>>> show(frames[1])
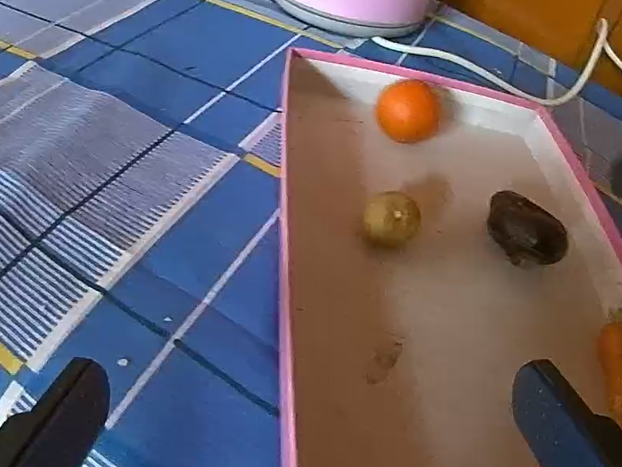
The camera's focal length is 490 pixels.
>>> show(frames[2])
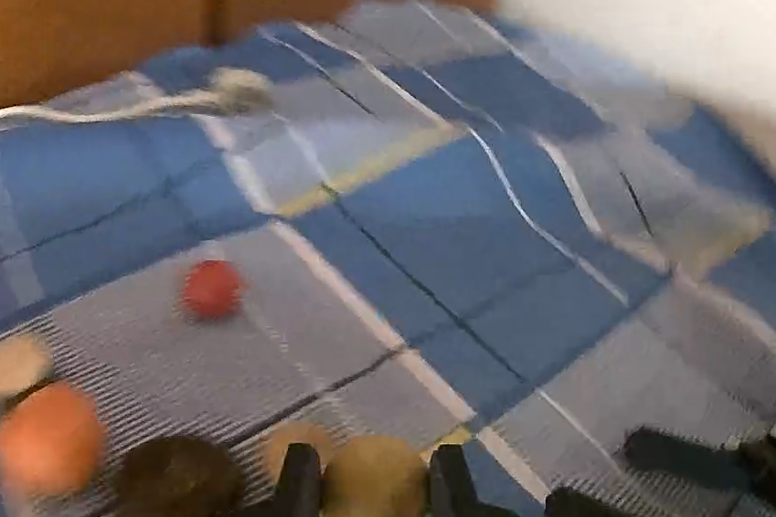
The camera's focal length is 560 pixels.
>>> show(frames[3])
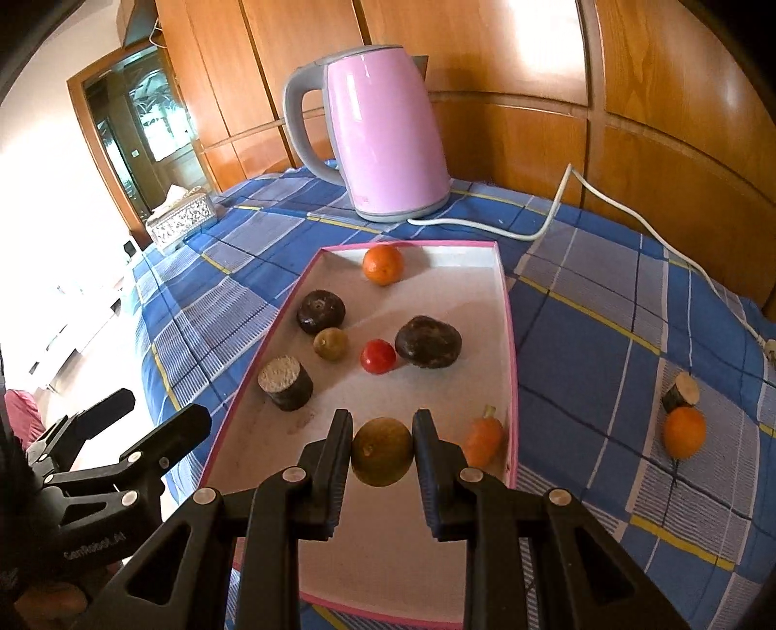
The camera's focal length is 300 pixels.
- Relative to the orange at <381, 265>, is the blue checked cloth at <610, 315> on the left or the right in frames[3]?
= right
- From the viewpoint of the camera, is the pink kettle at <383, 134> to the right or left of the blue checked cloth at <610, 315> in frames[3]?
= left
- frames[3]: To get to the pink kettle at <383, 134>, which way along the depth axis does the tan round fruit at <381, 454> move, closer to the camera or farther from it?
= farther
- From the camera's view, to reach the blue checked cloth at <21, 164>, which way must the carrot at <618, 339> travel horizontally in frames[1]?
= left
